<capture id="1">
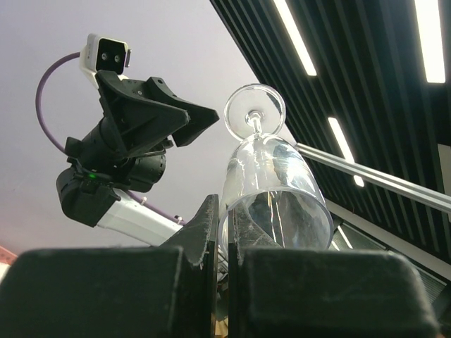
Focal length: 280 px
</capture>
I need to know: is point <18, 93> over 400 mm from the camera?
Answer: yes
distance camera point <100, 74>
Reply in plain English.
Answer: It's 296 mm away.
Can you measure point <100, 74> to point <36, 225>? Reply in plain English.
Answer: Roughly 616 mm in a straight line.
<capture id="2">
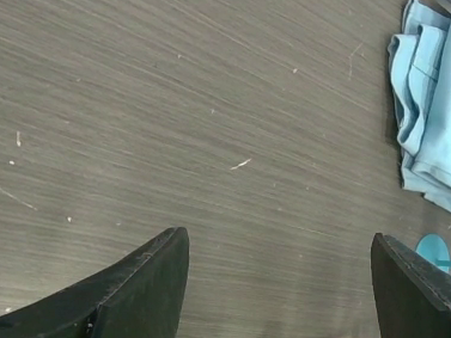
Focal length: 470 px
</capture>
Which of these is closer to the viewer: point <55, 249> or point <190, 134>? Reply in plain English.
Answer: Point <55, 249>, by the look of it.
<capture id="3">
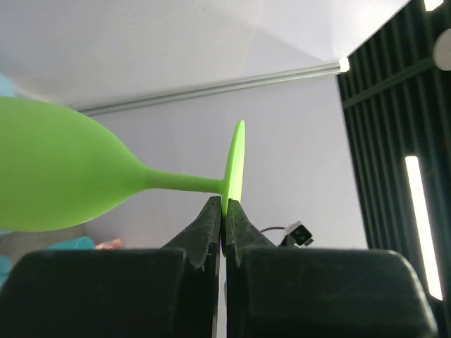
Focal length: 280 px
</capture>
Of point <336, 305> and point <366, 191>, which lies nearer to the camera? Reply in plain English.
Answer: Point <336, 305> is closest.
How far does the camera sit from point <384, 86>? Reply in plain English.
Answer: Depth: 2627 mm.
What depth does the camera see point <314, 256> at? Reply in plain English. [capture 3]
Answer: Roughly 34 mm.
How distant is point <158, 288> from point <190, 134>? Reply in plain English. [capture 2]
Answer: About 311 mm apart.
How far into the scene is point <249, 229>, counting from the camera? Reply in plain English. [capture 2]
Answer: It's about 443 mm away.
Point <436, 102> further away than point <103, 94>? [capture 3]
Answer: yes
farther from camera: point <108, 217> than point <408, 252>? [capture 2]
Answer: yes
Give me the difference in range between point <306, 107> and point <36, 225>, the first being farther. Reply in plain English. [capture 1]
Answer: I'd say 2402 mm.
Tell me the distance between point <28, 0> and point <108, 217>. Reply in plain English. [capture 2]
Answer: About 170 mm.
